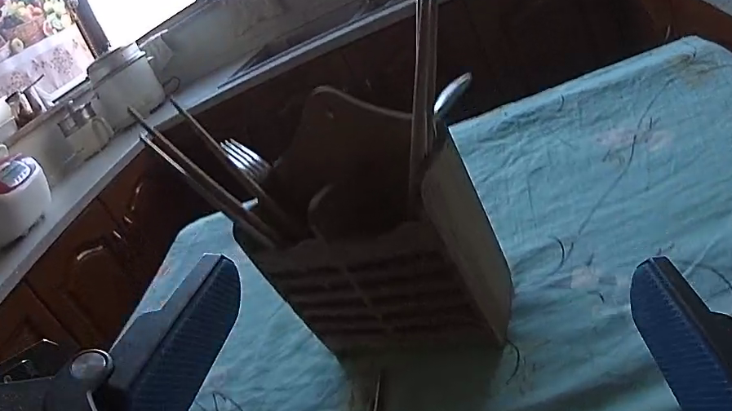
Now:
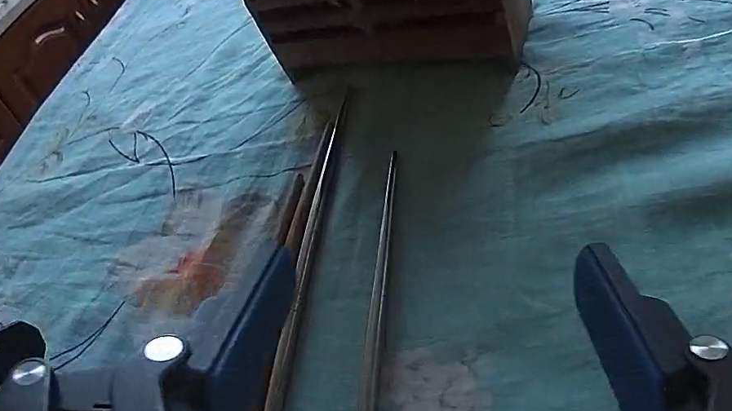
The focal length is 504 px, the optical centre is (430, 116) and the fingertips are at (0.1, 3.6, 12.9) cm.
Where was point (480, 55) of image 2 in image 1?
[475, 341]
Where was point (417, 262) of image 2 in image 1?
out of view
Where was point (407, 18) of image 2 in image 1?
[416, 324]
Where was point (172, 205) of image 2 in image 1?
out of view
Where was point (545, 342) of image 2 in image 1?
out of view
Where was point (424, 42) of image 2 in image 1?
[433, 337]
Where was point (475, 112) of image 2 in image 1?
[474, 386]
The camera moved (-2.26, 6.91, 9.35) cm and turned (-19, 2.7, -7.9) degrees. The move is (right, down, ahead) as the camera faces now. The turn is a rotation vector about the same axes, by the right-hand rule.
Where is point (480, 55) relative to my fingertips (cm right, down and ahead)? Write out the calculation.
In image 1: (475, 341)
Lens distortion: too large to triangulate
Estimated depth ≈ 23.3 cm
Right of the camera = (x − centre x) × depth / focal length = (480 − 430) × 23.3 / 504 = 2.3 cm
Down from the camera = (y − centre y) × depth / focal length = (55 − 116) × 23.3 / 504 = -2.8 cm
Offset = (right, down, depth) − fingertips = (2.3, -2.8, 23.3) − (0.1, 3.6, 12.9) = (2.2, -6.4, 10.4) cm
Between the fingers? no
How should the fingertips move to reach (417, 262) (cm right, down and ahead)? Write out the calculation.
In image 1: out of view, so can't triangulate
Estimated depth ≈ 17.4 cm
Right of the camera ≈ -0.5 cm
Down from the camera ≈ 5.2 cm
Offset = (right, down, depth) − fingertips = (-0.5, 5.2, 17.4) − (0.1, 3.6, 12.9) = (-0.6, 1.6, 4.5) cm
Between the fingers? no
